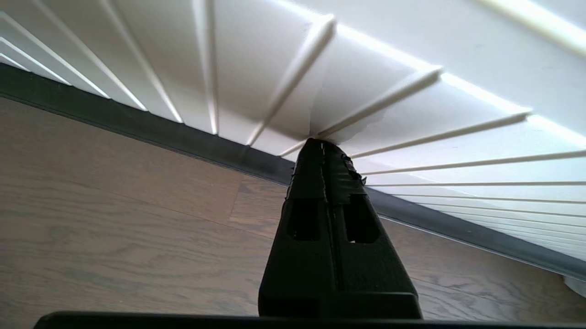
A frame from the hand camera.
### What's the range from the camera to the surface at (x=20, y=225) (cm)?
38.1 cm

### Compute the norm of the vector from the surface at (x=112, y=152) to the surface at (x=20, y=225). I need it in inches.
5.7 in

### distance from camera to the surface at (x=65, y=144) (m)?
0.401 m

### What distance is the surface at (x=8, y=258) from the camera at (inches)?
14.8 in

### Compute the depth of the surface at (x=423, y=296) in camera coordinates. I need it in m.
0.522 m

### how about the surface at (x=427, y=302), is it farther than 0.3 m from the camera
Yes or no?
yes

